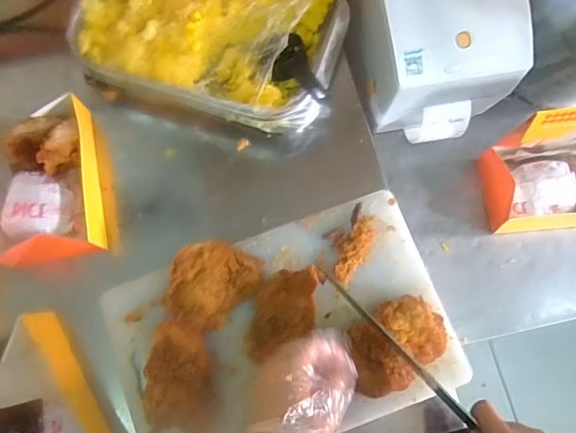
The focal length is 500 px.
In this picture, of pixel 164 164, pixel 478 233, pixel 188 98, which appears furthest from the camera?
pixel 478 233

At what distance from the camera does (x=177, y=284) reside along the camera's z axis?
538mm

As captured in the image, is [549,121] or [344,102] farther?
[344,102]

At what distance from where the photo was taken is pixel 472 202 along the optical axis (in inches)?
27.98

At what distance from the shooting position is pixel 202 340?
528 millimetres

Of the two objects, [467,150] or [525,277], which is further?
[467,150]

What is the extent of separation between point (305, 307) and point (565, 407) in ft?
4.028

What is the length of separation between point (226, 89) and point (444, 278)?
373mm

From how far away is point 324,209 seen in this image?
58.0 centimetres

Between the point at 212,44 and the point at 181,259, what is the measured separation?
0.884 feet

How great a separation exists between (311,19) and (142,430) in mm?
510

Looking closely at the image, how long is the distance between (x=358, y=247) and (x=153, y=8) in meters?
0.363

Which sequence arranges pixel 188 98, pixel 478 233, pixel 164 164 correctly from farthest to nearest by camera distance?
pixel 478 233
pixel 164 164
pixel 188 98

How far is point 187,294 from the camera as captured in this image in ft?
1.752

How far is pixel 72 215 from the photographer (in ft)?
1.782

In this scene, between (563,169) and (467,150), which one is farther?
(467,150)

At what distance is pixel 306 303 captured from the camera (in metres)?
0.529

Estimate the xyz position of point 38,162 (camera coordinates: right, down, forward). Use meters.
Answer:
(-0.265, -0.057, 0.527)

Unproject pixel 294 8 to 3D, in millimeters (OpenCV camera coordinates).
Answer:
(7, -236, 579)

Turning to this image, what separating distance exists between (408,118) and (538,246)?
24.1 centimetres

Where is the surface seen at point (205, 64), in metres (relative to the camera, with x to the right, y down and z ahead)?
(-0.102, -0.186, 0.622)

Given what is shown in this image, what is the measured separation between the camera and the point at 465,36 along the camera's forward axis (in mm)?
569

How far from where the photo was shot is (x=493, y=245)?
682mm
